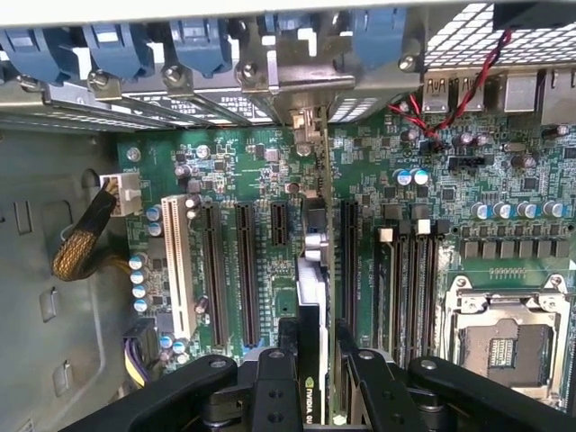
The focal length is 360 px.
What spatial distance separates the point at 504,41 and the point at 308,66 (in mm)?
47

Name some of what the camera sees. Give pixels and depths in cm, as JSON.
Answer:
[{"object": "green motherboard", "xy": [261, 172], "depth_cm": 20.5}]

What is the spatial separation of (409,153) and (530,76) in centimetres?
6.4

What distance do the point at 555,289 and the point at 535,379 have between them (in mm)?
60

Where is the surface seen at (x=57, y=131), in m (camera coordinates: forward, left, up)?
(0.158, 0.104, 0.039)

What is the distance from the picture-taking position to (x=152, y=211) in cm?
20.6

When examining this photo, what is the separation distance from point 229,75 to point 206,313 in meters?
0.165

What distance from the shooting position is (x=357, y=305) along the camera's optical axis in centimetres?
21.7

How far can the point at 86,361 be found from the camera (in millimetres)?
188

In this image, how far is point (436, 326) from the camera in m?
0.217

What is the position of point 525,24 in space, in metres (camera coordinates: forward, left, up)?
(0.070, -0.047, 0.039)

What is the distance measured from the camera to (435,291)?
0.211 m

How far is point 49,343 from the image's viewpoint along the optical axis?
162mm

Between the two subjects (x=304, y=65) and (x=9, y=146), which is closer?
(x=304, y=65)

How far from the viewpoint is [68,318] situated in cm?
17.5

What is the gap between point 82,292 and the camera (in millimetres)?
185

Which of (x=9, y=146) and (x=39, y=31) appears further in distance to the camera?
(x=9, y=146)

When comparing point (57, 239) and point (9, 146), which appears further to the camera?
point (57, 239)
